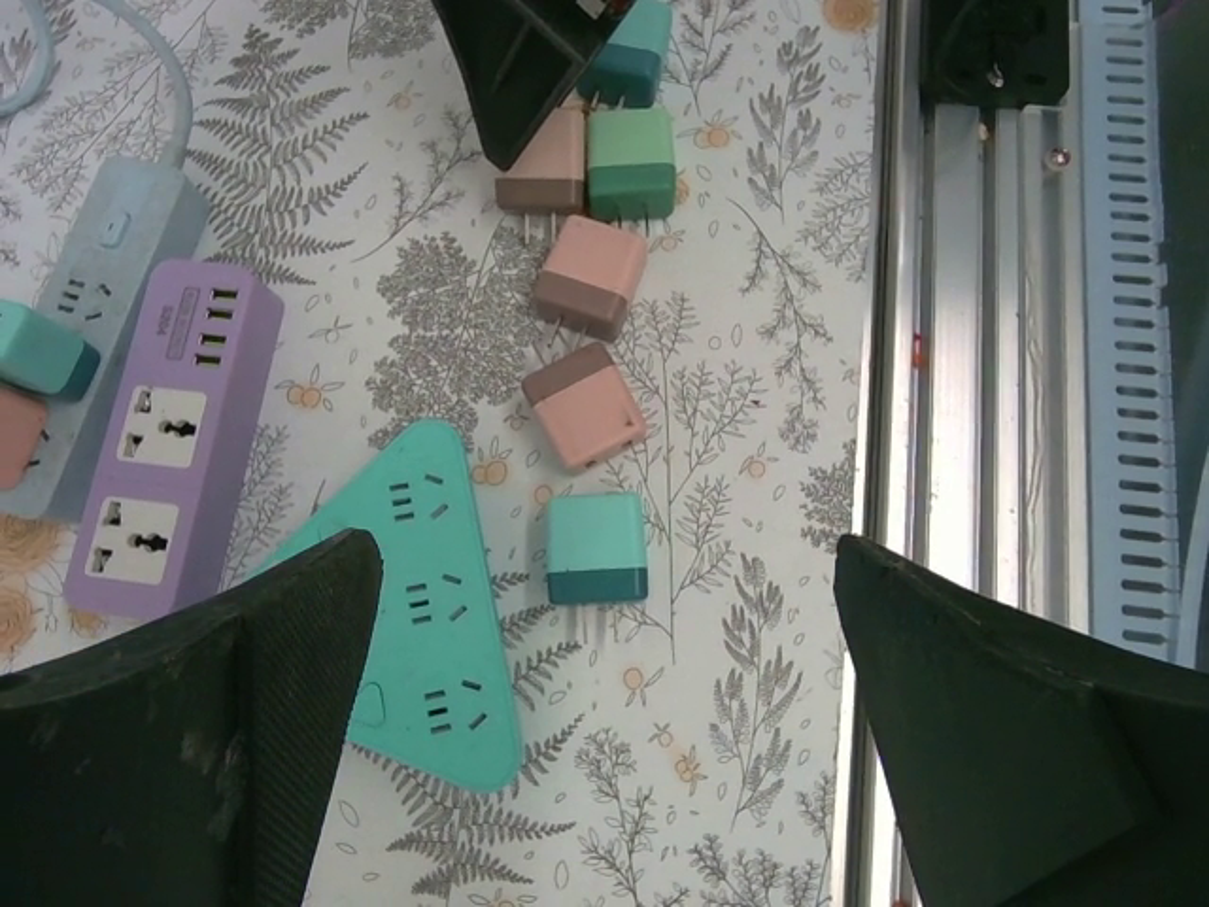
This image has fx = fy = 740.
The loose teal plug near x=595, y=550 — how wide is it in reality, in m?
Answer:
About 0.04 metres
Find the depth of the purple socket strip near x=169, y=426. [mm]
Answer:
About 319 millimetres
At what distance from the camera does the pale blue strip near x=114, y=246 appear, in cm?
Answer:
About 34 centimetres
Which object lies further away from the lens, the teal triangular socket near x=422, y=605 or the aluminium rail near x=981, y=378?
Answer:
The aluminium rail
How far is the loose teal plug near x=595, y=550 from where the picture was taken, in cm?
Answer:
About 30 centimetres
